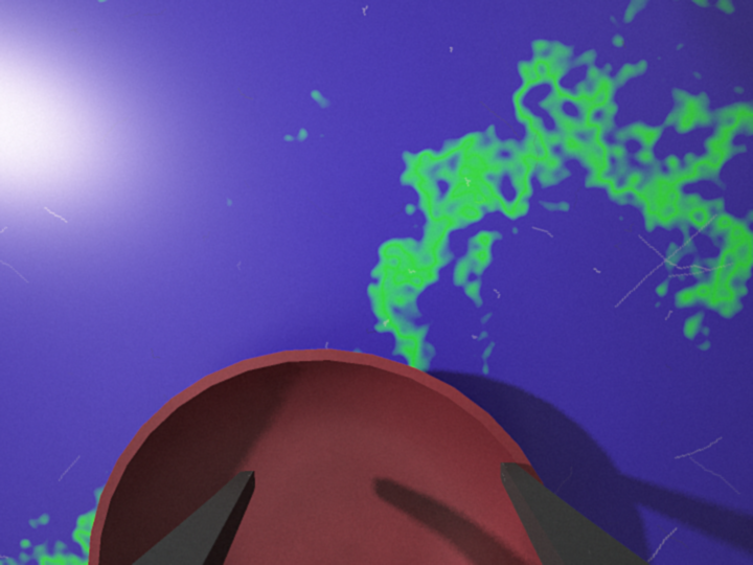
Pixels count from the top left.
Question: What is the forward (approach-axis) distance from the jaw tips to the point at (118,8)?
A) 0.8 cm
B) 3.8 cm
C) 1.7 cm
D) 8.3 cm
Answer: B

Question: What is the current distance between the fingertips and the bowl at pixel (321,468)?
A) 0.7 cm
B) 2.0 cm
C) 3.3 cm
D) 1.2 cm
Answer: C

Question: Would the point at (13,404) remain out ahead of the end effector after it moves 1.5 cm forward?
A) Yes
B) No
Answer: A

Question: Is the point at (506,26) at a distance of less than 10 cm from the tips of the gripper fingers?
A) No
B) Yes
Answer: A

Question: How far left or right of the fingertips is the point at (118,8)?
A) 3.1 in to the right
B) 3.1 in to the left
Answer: B

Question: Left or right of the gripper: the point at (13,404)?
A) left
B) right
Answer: A

